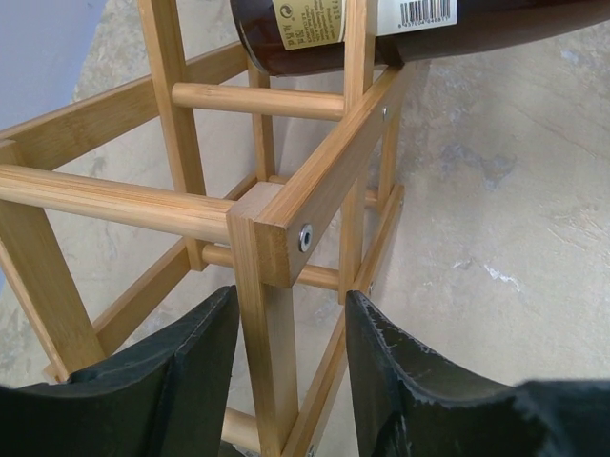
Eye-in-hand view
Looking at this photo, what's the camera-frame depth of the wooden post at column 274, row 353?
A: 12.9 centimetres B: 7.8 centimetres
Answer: A: 12.9 centimetres
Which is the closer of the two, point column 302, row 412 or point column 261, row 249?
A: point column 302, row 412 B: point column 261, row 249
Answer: B: point column 261, row 249
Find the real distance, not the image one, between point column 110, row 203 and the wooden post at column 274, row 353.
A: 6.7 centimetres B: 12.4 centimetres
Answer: A: 6.7 centimetres
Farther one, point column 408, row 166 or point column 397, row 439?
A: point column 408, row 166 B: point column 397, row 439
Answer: A: point column 408, row 166
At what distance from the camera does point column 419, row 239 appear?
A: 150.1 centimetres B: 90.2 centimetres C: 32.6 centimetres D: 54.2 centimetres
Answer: C: 32.6 centimetres
